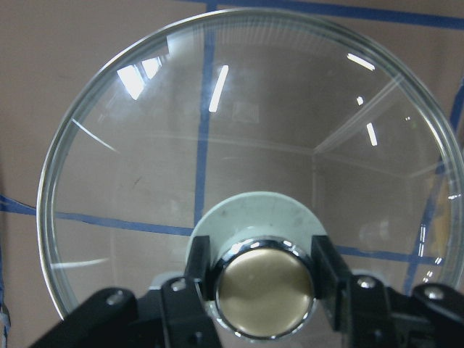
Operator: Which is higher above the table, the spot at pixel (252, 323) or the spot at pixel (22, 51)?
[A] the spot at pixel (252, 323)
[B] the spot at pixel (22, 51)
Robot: A
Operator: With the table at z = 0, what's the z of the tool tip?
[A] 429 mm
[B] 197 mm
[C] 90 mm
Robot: B
